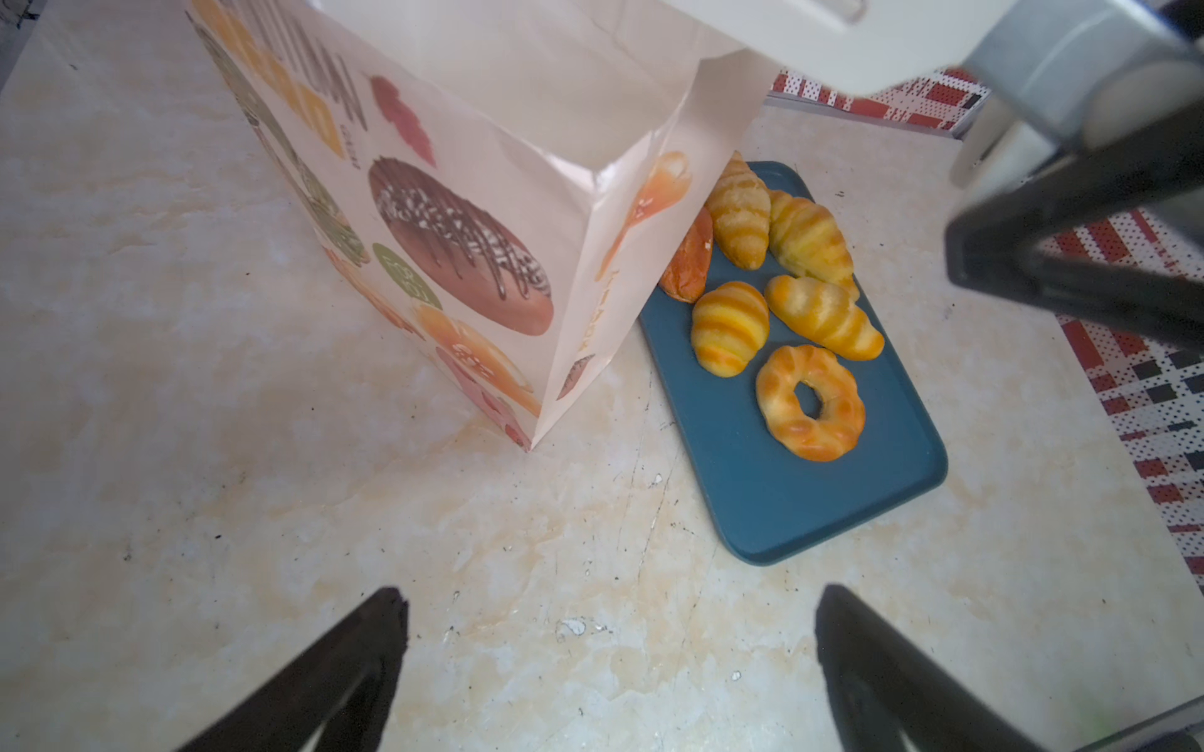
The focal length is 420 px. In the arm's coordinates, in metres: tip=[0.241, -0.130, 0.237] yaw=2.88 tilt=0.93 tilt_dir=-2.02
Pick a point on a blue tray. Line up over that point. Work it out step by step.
Blue tray: pixel (784, 502)
Where the gripper would land: (527, 596)
Gap right in the image: about 0.214 m
Gap up in the image: about 0.066 m
Image right, in the arm's axes = (cos(yaw), sin(yaw)) = (cos(2.88), sin(2.88)) = (-0.966, 0.259)
Image up, in the arm's axes = (-sin(yaw), cos(yaw)) = (-0.259, -0.966)
Move = gap right * image right + gap up * image up = 0.214 * (-0.966, 0.259) + 0.066 * (-0.259, -0.966) = (-0.224, -0.008) m
Goal = tip + move = (0.241, -0.130) + (-0.224, -0.008) = (0.017, -0.138) m
Length of the move = sqrt((-0.224)^2 + (-0.008)^2) = 0.224 m
Already lined up (within 0.02 m)? 0.224 >= 0.02, so no
